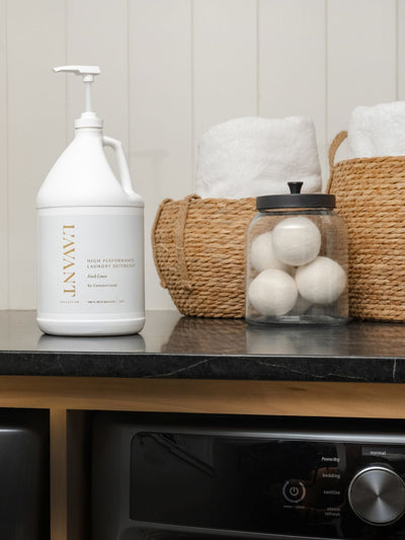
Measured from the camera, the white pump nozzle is 1.45 m away.
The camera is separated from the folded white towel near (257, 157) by 1.67 m.
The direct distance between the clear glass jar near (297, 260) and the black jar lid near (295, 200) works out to 0.09 m.
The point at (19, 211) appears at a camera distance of 1.99 m.
